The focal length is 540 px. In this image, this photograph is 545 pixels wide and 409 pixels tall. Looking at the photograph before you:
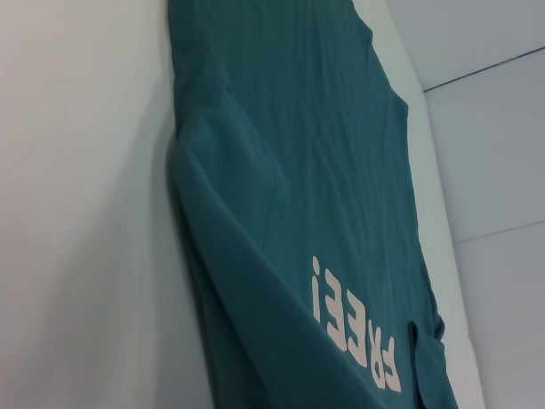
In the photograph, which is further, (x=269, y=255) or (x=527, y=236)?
(x=527, y=236)

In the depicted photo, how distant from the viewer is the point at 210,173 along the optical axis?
0.247m

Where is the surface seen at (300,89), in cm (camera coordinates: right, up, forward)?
(2.3, 9.2, 43.2)

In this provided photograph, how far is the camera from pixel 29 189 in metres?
0.169

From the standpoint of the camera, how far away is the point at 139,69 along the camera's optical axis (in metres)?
0.240

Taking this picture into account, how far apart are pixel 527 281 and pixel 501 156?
0.829 feet

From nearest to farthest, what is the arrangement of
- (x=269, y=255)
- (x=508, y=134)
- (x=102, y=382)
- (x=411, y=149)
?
(x=102, y=382) → (x=269, y=255) → (x=411, y=149) → (x=508, y=134)

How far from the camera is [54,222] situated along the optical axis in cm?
17.5

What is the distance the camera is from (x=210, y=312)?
233mm

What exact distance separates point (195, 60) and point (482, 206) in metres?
0.850

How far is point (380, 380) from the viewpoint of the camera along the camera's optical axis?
42.0cm

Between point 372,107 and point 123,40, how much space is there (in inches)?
18.15

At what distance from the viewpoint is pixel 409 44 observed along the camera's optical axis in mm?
1089

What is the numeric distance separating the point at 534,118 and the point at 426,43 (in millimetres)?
253

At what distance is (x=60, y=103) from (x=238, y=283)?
0.321 ft

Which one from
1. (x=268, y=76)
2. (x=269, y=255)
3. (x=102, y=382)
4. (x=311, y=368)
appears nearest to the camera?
(x=102, y=382)

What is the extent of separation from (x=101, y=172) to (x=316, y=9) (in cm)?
39.6

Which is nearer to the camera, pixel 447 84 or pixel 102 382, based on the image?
pixel 102 382

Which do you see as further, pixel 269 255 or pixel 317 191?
pixel 317 191

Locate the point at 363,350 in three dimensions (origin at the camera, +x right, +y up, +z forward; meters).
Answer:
(0.067, -0.108, 0.402)

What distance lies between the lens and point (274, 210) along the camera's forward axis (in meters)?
0.294

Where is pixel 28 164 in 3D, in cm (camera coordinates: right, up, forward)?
(-7.6, 1.3, 17.2)

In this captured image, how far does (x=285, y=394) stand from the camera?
225mm
